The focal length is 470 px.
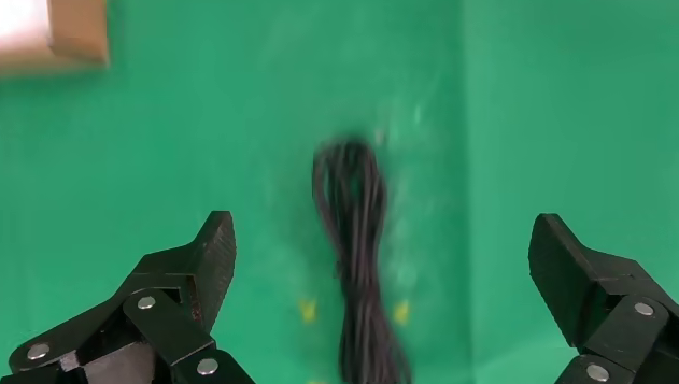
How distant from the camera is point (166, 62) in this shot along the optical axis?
31.6cm

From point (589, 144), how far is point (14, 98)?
0.388 meters

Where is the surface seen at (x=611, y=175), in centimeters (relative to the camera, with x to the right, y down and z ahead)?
(16.0, -0.9, 26.7)

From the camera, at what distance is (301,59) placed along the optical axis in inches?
11.71

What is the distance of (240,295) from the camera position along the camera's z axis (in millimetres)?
322

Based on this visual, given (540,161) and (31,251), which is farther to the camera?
(31,251)

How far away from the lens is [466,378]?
0.298 metres

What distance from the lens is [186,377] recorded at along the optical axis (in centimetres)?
8.4

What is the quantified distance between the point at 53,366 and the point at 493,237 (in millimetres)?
246

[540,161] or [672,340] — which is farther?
[540,161]

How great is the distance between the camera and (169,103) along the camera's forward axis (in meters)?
0.319

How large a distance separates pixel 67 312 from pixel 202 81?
0.659 ft

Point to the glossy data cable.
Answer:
(361, 268)

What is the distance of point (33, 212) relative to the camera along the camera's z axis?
0.348 metres

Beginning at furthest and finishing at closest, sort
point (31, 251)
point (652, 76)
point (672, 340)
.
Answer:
1. point (31, 251)
2. point (652, 76)
3. point (672, 340)

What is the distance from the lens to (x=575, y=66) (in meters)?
0.266

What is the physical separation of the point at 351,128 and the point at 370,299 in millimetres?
109

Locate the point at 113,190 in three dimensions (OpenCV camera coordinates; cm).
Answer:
(-15.8, -0.1, 33.3)
